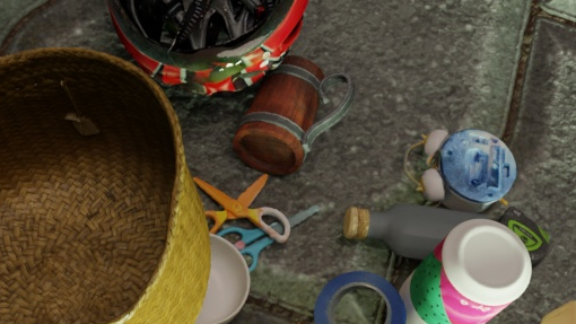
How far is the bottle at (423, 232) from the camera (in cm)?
112.2
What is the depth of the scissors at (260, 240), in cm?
112.3
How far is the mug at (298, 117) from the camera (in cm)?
113.2
